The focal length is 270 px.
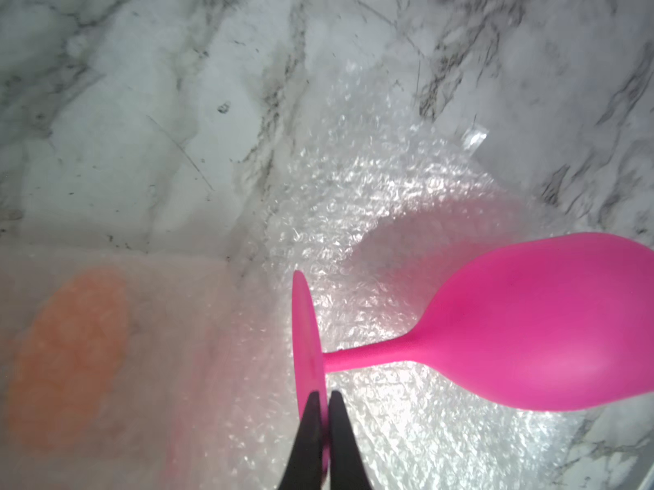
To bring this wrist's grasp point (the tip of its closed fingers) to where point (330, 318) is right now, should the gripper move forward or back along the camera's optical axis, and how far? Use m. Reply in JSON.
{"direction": "forward", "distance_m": 0.084}

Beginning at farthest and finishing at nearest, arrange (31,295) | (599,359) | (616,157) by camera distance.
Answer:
(616,157), (31,295), (599,359)

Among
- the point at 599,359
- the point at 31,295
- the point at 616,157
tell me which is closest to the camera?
the point at 599,359

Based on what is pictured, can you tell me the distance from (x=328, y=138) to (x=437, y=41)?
0.330 feet

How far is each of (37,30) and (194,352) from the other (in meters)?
0.184

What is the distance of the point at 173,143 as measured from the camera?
15.7cm

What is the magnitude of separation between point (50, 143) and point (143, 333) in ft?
0.357

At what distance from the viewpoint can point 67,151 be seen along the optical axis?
14.5 centimetres

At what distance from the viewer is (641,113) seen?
0.760 ft

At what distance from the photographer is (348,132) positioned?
17.9 cm

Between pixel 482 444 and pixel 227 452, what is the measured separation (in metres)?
0.183

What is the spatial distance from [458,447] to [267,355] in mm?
156

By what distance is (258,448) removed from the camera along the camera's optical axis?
170mm

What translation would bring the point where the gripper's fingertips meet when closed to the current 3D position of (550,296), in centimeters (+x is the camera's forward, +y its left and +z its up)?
(-0.1, -7.7, 3.6)

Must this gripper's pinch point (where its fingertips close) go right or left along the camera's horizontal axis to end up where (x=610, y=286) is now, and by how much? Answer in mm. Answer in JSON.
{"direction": "right", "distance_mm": 96}

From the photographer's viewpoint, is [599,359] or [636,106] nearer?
[599,359]

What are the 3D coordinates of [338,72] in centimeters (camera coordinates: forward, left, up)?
(17.7, -0.7, 10.3)

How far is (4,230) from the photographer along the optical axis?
0.140 meters

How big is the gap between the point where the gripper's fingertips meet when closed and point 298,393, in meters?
0.049

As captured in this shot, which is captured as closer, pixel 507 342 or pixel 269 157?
pixel 507 342

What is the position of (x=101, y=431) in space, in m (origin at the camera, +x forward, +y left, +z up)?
(0.151, 0.130, -0.100)

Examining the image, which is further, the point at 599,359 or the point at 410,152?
the point at 410,152

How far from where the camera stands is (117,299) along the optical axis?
0.151 meters

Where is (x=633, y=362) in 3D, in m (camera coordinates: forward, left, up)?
(0.093, -0.101, -0.036)

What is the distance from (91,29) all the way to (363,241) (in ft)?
0.624

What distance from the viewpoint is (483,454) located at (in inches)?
8.11

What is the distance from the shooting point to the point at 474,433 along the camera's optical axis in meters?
0.204
